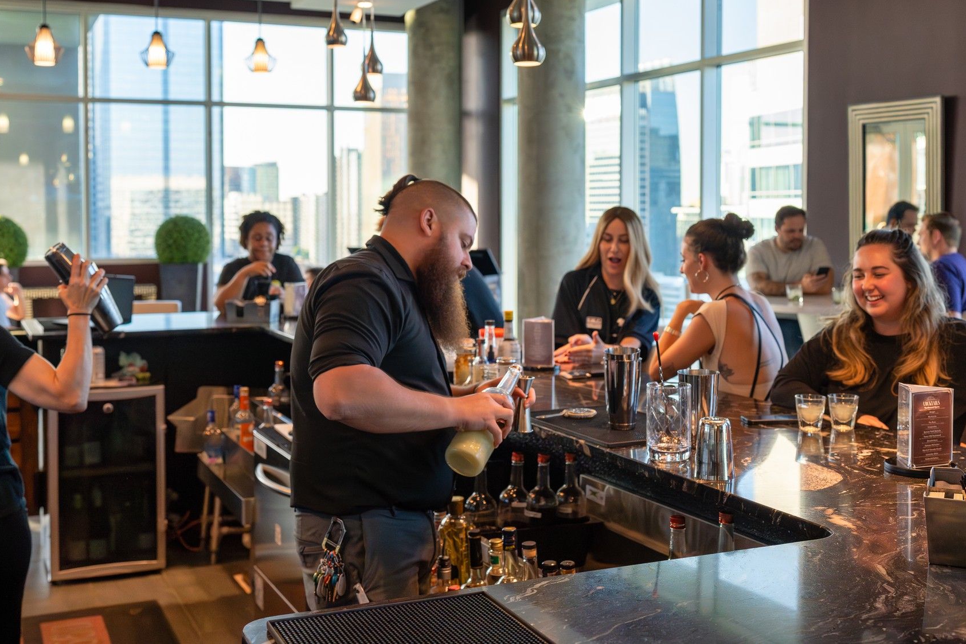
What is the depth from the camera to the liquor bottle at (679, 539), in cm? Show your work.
Opposite edges: (675, 513), (677, 558)
True size across the view ≈ 10.1 cm
Apparent size = √((677 - 675)² + (558 - 513)²) = 45 px
Focal length ≈ 1040 px
Distance = focal length · true size / apparent size = 1040 · 10.1 / 45 = 233.4 cm
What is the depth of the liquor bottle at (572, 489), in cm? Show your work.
Opposite edges: (568, 452), (571, 518)
True size across the view ≈ 18.3 cm
Apparent size = √((571 - 568)² + (518 - 452)²) = 66 px
Distance = focal length · true size / apparent size = 1040 · 18.3 / 66 = 288.4 cm
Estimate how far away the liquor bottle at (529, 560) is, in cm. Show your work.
Opposite edges: (529, 540), (532, 579)
True size across the view ≈ 9.0 cm
Apparent size = √((532 - 529)² + (579 - 540)²) = 39 px
Distance = focal length · true size / apparent size = 1040 · 9.0 / 39 = 240.0 cm
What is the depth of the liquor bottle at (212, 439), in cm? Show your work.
Opposite edges: (212, 408), (212, 464)
True size across the view ≈ 26.9 cm
Apparent size = 464 - 408 = 56 px
Distance = focal length · true size / apparent size = 1040 · 26.9 / 56 = 499.6 cm
